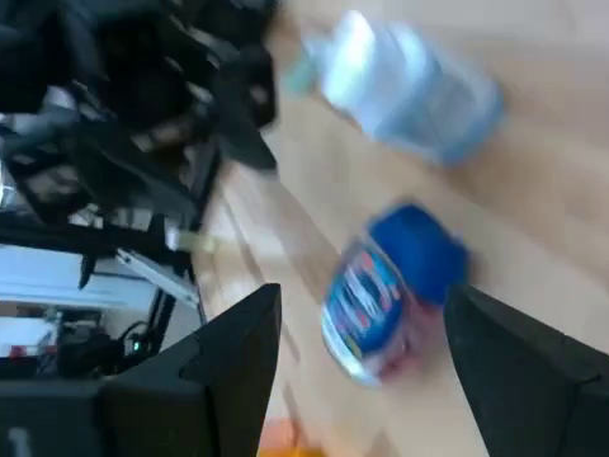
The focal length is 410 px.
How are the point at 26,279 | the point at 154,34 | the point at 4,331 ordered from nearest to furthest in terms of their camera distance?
1. the point at 154,34
2. the point at 26,279
3. the point at 4,331

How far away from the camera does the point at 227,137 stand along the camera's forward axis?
286 mm

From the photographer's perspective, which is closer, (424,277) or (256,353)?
(256,353)

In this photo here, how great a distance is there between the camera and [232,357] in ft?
0.230

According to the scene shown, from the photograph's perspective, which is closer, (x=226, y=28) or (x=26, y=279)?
(x=226, y=28)

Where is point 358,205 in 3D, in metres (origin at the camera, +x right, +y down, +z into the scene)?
(0.040, -0.017, 0.303)

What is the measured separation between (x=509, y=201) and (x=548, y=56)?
7.1cm

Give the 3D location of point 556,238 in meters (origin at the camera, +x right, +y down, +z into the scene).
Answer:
(0.108, 0.004, 0.170)

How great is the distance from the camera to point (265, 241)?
441 millimetres

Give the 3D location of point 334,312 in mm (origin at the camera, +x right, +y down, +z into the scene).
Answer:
(17, 46, 223)

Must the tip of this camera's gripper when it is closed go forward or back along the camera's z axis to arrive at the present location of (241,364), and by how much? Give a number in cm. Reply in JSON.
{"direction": "back", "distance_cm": 3.4}

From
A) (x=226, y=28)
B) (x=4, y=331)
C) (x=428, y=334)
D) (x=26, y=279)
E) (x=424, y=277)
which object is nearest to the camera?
(x=424, y=277)

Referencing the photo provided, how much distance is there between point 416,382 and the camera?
0.734 ft

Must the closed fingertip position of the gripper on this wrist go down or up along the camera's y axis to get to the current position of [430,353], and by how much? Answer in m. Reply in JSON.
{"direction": "down", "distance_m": 0.049}

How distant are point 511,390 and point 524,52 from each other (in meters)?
0.190

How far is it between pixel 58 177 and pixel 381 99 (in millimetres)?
190

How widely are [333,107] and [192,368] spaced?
0.329m

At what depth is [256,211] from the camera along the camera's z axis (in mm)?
479

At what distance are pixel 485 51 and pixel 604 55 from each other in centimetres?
6.8

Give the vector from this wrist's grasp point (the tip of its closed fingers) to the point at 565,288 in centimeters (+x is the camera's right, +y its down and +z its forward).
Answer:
(9.1, 0.5, 5.5)

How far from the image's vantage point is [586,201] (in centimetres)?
16.1

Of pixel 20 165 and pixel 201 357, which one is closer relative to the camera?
pixel 201 357

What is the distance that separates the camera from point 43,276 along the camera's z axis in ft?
8.653

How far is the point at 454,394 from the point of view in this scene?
0.659ft

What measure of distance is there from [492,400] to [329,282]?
24.2 centimetres

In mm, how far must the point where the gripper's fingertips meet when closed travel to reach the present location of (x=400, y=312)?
94

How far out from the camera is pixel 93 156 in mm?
238
